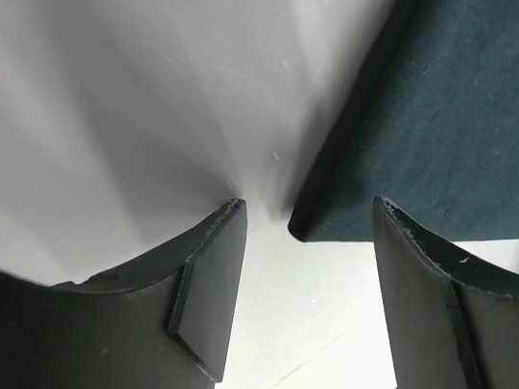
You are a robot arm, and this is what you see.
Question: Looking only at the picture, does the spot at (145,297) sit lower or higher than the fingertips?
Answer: In the picture, the spot at (145,297) appears lower than the fingertips.

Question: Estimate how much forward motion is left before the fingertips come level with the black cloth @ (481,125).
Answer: To be level with the black cloth @ (481,125), the gripper must still advance 2 inches.

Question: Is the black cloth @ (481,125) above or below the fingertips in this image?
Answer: The black cloth @ (481,125) appears above the fingertips in the image.

